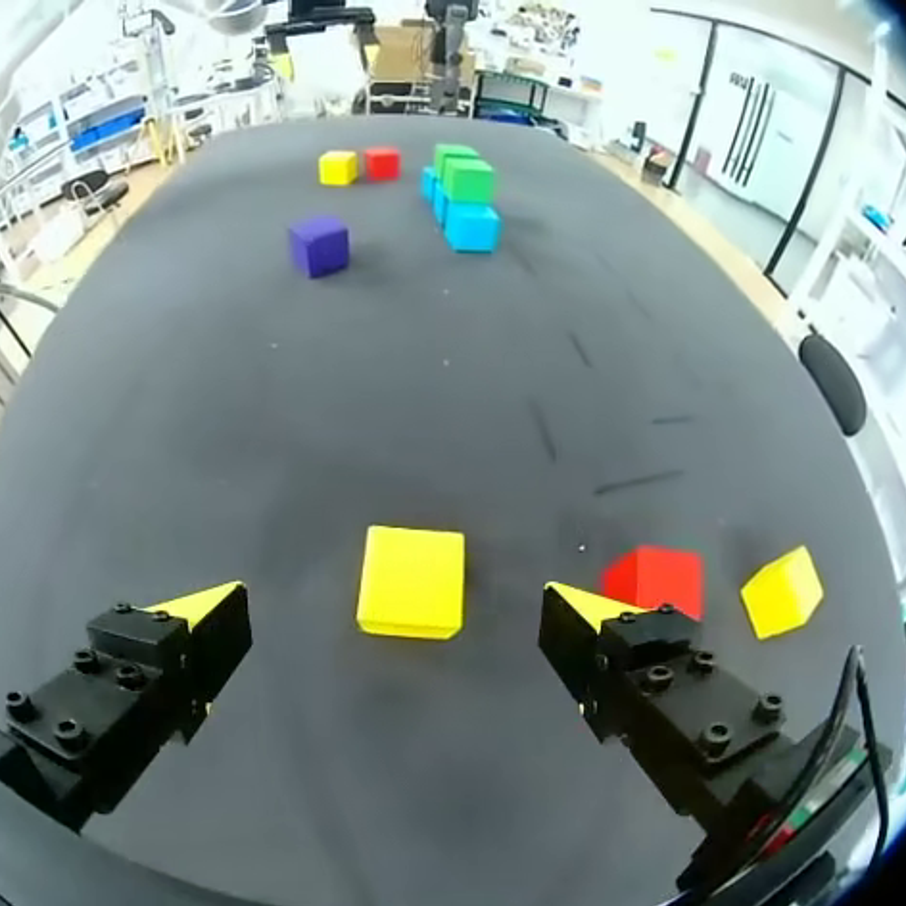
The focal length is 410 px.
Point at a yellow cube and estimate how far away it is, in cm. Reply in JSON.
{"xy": [411, 582], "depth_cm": 11.4}
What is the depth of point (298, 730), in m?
0.111
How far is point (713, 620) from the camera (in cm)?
13.3
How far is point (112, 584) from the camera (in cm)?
13.1
